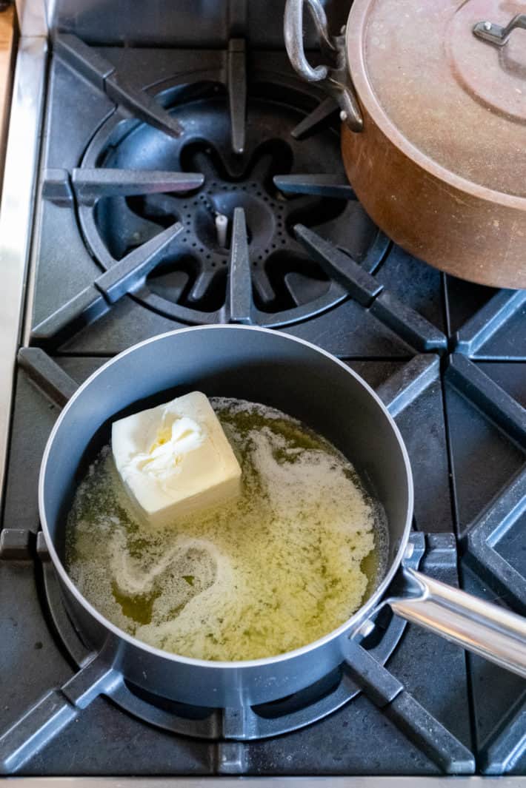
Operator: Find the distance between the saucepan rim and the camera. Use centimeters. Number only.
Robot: 62.3
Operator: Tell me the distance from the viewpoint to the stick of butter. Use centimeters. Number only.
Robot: 73.1
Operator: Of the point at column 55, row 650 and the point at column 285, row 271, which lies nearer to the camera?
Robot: point at column 55, row 650
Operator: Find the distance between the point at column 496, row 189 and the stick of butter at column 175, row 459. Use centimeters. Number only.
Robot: 22.5
